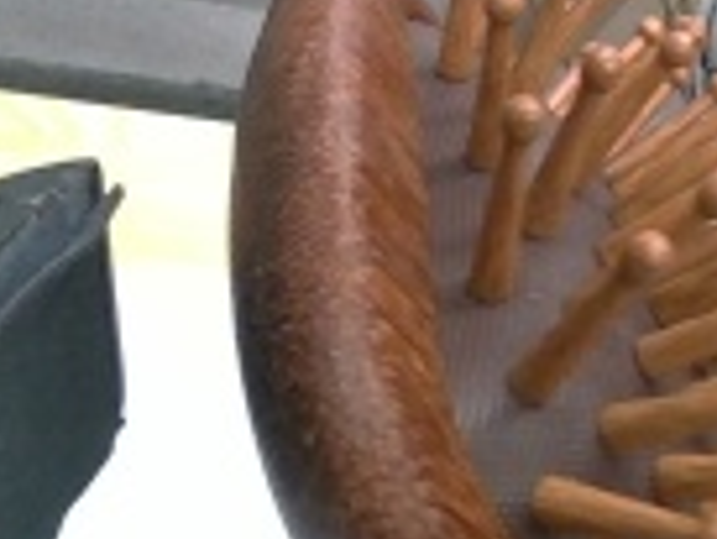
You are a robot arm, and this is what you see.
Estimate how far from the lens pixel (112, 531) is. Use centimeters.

24.3cm from the camera.

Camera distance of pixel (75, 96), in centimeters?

Pixel (75, 96) sits about 135.5cm away.

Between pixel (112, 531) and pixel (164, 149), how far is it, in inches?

Looks like 5.9in.

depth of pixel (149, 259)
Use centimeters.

Somewhere near 31.2cm.

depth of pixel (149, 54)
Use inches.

Pixel (149, 54) sits about 57.3in away.

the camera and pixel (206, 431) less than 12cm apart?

no

